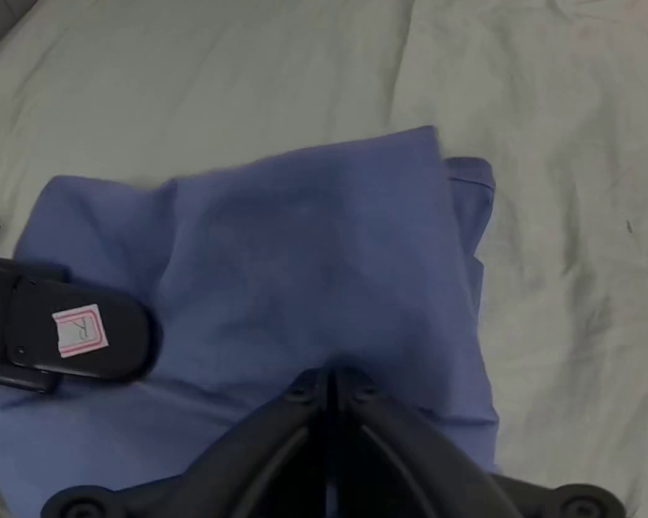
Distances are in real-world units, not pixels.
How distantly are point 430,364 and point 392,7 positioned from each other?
248 mm

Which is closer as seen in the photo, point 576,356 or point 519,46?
point 576,356

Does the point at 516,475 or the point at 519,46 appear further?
the point at 519,46

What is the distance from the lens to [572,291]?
0.13 metres

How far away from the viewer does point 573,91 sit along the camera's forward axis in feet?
0.54

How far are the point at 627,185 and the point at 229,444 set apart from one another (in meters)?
0.21

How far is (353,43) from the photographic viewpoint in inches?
8.16

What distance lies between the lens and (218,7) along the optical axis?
0.867 feet

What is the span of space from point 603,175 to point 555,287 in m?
0.07

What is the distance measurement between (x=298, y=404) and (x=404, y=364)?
0.05 meters

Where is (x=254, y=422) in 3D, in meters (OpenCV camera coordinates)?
(-0.017, 0.041, 0.081)

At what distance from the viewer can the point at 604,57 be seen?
0.564 feet

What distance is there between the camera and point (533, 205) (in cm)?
14.7

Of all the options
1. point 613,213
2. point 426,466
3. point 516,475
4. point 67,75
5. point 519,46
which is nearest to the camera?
point 426,466

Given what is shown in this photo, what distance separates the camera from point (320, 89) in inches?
7.65

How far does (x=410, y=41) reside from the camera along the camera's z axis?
0.20m

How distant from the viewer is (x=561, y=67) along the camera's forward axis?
0.17m

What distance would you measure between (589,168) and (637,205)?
0.03 meters

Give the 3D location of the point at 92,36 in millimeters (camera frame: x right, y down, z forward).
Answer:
(-291, -268, 314)

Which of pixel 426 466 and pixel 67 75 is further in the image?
pixel 67 75

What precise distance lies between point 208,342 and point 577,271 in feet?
0.55

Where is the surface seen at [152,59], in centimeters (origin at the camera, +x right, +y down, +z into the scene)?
(-15.0, -17.0, 24.9)

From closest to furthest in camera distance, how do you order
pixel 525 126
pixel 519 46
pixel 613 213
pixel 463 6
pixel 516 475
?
pixel 516 475
pixel 613 213
pixel 525 126
pixel 519 46
pixel 463 6
